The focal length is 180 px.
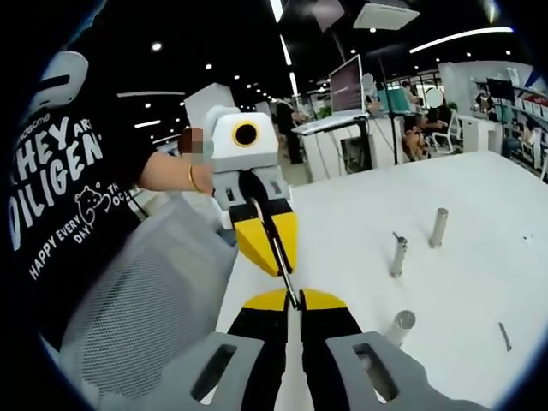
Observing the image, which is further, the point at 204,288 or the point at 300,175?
the point at 300,175

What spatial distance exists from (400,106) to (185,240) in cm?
192.5

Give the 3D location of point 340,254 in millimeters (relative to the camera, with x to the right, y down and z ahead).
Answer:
(89, 73, 279)

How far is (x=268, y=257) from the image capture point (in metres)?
0.117

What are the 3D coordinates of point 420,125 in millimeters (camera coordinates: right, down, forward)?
(1663, -1032, 1596)

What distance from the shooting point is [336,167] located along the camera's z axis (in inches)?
78.92

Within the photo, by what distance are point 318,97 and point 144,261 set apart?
552.8 cm

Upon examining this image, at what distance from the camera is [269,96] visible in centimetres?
456.5

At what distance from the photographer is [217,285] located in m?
0.298

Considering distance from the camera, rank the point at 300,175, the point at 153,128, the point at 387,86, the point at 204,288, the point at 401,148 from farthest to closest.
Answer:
the point at 153,128 > the point at 300,175 > the point at 401,148 > the point at 387,86 > the point at 204,288

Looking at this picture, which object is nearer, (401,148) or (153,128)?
(401,148)

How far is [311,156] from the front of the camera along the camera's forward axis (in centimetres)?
204.8

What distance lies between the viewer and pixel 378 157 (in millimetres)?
1904

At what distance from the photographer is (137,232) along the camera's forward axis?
20.8 cm

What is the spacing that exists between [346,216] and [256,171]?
0.783 feet

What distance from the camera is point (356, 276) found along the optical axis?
23.1 cm

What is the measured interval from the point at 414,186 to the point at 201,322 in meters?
0.554

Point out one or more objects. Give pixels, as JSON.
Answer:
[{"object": "thin cotter pin", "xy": [288, 287]}]
